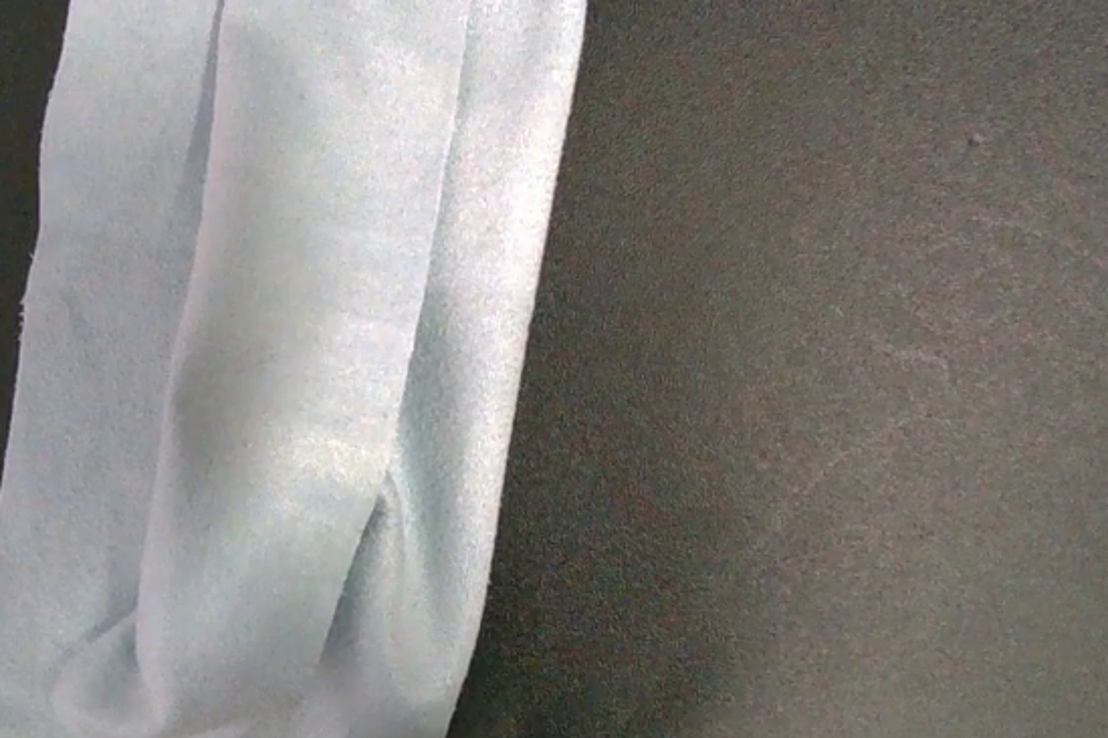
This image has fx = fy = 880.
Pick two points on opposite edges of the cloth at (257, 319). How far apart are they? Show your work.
True span ≈ 6.1 cm
Edges: (29, 280), (520, 365)
Span in the image = √((520 - 29)² + (365 - 280)²) = 498 px
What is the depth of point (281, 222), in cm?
9.8
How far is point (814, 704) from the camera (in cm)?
10.1
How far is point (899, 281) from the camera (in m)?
0.098
